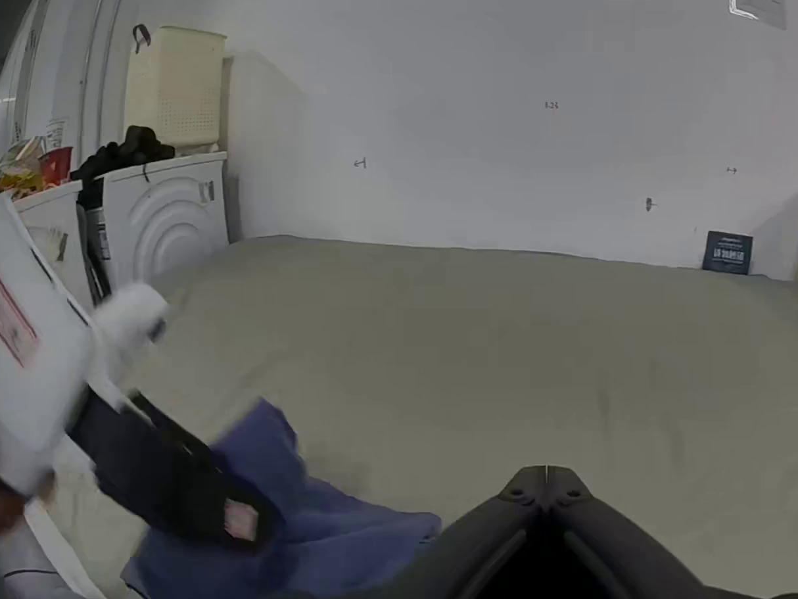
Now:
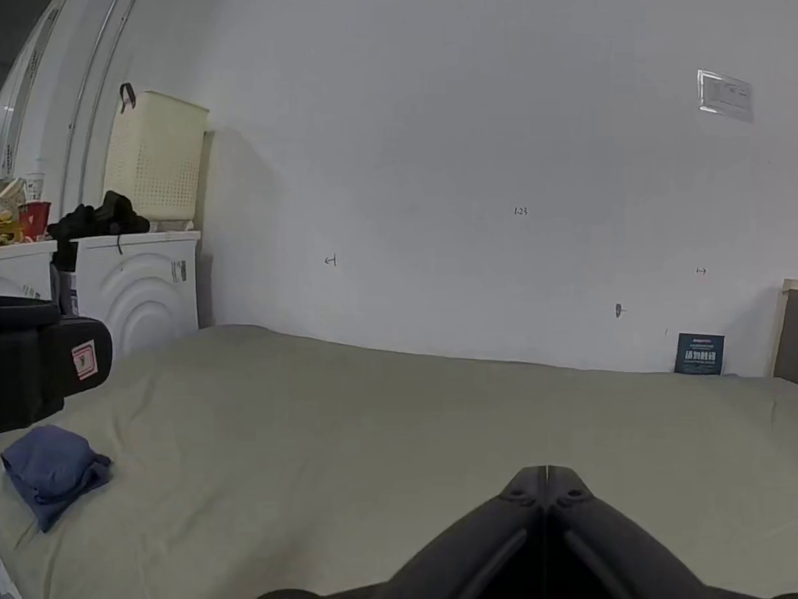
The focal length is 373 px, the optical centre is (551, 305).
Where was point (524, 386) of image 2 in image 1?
[556, 272]
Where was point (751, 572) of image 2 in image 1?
[780, 441]
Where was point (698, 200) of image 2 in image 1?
[729, 101]
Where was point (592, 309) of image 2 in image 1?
[622, 203]
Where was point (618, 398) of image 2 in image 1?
[647, 284]
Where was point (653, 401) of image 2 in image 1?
[681, 289]
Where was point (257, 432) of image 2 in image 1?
[294, 318]
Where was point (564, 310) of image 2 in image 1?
[594, 203]
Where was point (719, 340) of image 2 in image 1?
[748, 241]
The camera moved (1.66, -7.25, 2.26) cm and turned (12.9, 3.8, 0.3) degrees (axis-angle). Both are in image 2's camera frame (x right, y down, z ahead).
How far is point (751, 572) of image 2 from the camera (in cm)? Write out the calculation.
In image 1: (780, 441)
Lens distortion: too large to triangulate
Depth ≈ 33.0 cm
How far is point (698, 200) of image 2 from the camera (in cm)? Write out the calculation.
In image 1: (729, 101)
Lens distortion: too large to triangulate
Depth ≈ 113.7 cm
